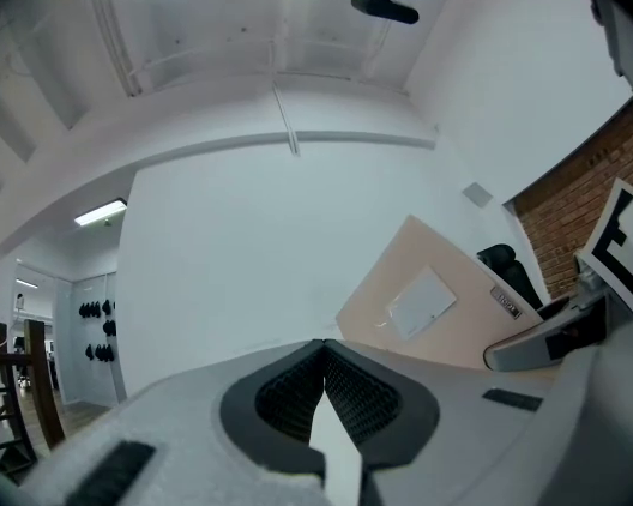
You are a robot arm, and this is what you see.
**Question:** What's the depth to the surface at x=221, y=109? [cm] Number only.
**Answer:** 104.1

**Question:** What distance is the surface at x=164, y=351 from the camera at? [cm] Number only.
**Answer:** 57.0

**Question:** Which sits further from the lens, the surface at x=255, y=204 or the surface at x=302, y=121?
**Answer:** surface at x=302, y=121

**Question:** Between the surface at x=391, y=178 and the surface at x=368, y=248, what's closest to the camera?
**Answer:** surface at x=368, y=248

